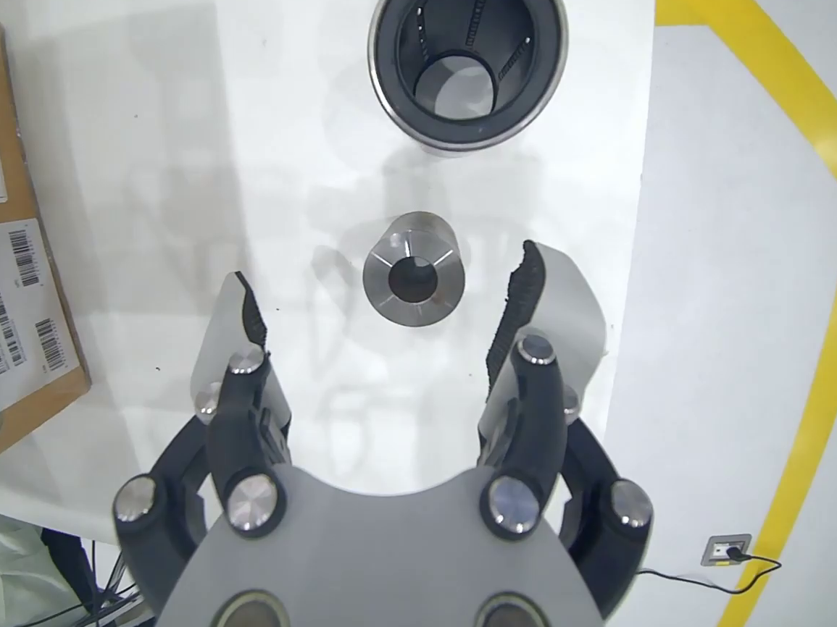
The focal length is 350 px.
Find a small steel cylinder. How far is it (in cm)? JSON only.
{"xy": [414, 279], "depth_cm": 12.4}
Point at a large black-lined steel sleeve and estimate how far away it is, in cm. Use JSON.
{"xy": [467, 85], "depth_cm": 14.9}
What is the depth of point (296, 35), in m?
0.152
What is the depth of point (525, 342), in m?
0.084
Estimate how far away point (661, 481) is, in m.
0.832
